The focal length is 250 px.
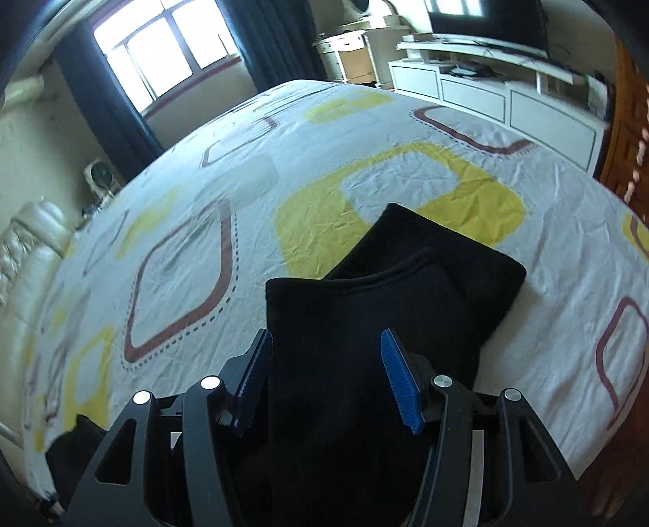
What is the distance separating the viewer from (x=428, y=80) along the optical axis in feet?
3.711

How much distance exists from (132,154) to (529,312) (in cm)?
320.8

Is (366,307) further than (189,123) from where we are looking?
No

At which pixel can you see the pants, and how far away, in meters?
(365, 304), 0.180 meters

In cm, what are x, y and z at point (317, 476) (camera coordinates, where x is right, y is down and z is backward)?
(-0.6, 13.2, -11.8)

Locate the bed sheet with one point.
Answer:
[203,203]

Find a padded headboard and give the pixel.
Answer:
(28,243)

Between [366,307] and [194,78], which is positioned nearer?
[366,307]

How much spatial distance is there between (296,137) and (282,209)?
0.265 metres

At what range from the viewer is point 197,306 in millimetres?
265

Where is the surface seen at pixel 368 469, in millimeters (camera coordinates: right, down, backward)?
(26, 123, -115)

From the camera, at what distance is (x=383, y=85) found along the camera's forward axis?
5.142 feet

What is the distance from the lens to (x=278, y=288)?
196mm

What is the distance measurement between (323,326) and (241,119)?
1.012 meters

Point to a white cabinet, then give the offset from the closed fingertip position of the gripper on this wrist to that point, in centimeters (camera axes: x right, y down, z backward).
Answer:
[487, 93], offset (80.9, -93.2, -68.7)

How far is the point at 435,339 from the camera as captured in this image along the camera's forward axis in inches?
5.91

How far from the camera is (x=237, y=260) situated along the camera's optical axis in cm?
28.9

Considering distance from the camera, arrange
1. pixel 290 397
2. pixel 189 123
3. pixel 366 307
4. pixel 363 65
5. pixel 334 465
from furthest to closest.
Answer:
pixel 189 123 > pixel 363 65 > pixel 366 307 > pixel 290 397 > pixel 334 465

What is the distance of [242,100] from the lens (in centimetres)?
223.8

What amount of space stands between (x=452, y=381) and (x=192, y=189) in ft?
2.070

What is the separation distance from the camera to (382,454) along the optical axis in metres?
0.118
